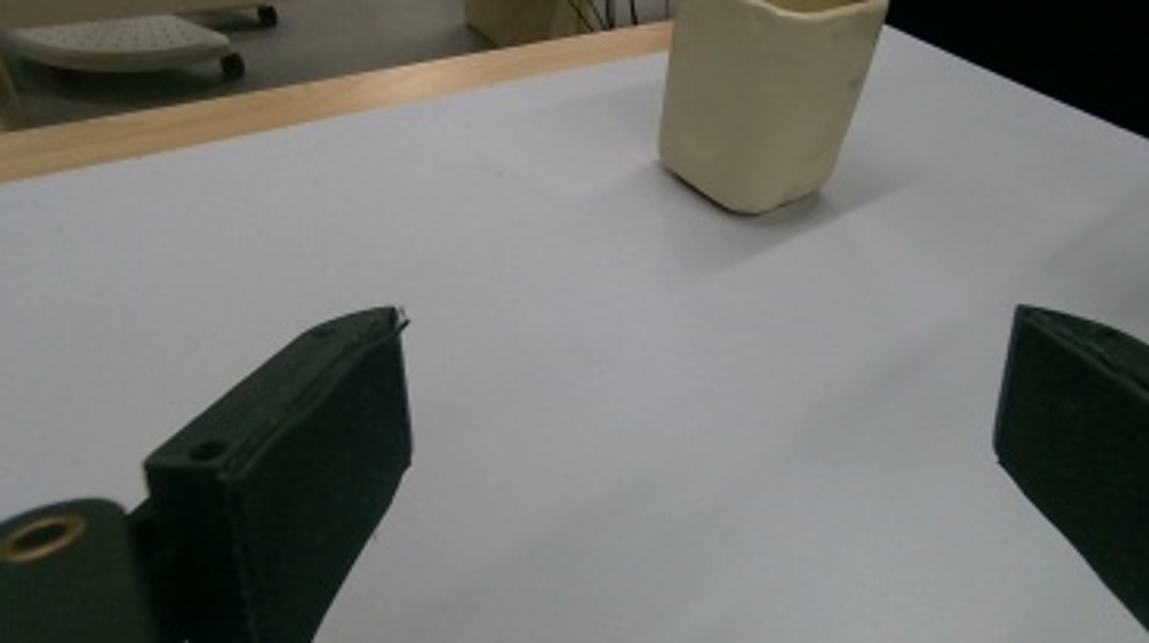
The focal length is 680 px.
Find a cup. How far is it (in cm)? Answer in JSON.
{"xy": [770, 76], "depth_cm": 30.5}
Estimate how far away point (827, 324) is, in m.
0.306
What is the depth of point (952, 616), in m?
0.208
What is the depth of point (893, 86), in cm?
52.8
